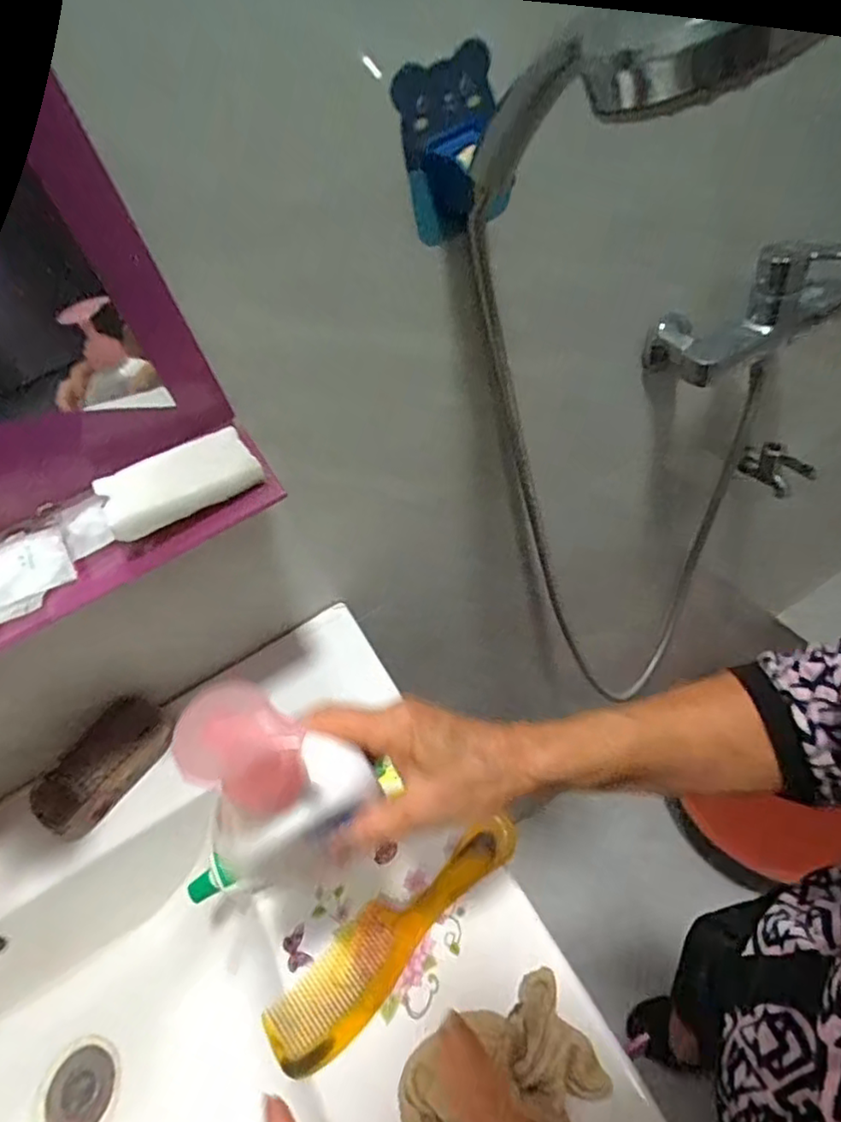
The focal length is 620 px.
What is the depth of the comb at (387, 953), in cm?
43.2
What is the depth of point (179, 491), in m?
0.400
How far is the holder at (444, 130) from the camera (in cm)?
41.5
